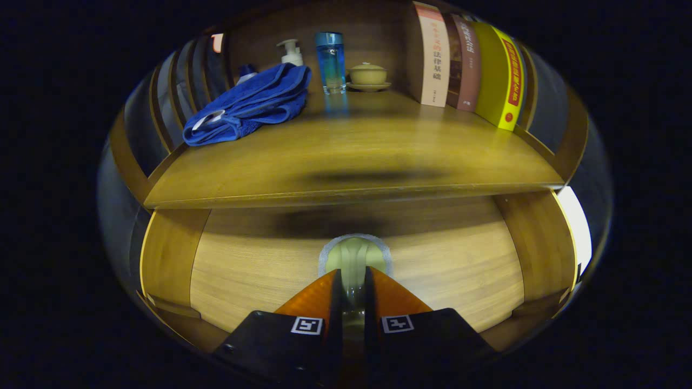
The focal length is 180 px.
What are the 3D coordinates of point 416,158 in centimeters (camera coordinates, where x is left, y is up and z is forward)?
(-4.5, 3.4, 11.2)

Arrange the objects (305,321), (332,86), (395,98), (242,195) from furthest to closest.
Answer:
(332,86) → (395,98) → (242,195) → (305,321)

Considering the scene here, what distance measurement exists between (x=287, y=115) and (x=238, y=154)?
8.1 cm

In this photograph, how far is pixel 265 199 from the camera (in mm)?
101

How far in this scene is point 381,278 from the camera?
0.368ft

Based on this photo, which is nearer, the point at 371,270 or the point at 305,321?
the point at 305,321

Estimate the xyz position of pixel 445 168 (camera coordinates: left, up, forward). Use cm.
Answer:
(-6.2, 2.5, 10.4)

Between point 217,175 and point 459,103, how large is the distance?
0.340 m

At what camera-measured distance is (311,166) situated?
0.114 meters

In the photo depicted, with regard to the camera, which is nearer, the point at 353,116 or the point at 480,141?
the point at 480,141

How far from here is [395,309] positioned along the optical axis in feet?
0.247

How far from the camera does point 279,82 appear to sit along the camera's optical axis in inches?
6.33

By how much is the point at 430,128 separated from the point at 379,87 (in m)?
0.202

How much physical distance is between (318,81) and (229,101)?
229 mm

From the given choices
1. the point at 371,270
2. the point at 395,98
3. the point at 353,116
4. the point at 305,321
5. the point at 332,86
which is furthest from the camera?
the point at 332,86

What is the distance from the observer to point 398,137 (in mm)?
134

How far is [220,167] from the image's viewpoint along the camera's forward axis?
12.9 centimetres

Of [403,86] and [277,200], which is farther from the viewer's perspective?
[403,86]

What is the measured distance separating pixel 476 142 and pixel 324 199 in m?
0.153

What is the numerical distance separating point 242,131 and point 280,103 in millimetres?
57

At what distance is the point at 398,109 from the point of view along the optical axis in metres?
0.192

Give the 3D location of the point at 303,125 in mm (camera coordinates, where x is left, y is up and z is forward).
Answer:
(51, 95, 170)

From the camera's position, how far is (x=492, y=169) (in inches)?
3.95
